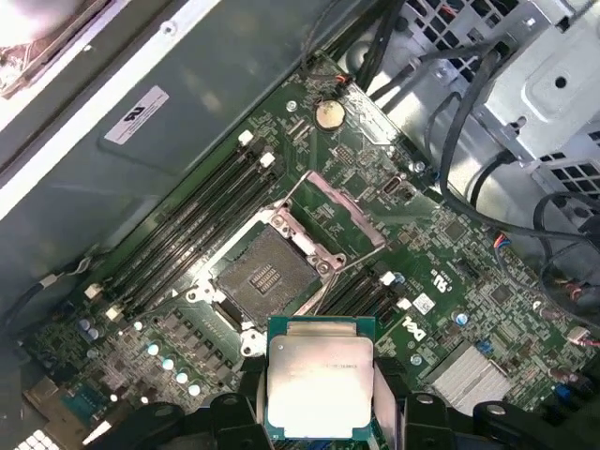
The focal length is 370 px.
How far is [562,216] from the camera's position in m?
0.288

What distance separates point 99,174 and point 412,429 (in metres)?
0.163

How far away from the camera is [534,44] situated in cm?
18.7

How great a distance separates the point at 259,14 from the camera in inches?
6.38

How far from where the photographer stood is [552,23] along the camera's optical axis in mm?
186

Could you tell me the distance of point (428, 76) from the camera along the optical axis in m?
0.281

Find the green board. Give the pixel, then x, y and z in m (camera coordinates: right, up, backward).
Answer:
(441, 253), at (0.104, -0.018, -0.273)

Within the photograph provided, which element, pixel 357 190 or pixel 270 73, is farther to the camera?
pixel 357 190

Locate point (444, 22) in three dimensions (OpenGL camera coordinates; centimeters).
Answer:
(9.7, 13.9, -24.5)

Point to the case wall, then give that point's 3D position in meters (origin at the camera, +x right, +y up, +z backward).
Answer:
[142, 159], at (-0.083, 0.036, -0.193)

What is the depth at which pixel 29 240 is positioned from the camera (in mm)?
169

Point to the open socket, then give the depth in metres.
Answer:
(265, 274), 0.268 metres

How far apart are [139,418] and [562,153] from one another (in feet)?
0.957

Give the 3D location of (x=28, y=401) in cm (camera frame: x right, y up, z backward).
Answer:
(-17.9, -11.3, -24.1)

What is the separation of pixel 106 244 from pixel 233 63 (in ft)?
0.530

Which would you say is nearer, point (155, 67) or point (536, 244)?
point (155, 67)

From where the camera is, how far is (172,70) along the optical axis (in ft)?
0.483

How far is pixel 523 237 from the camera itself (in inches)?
11.17

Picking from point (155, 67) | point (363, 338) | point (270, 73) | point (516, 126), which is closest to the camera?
point (155, 67)

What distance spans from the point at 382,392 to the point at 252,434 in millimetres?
56
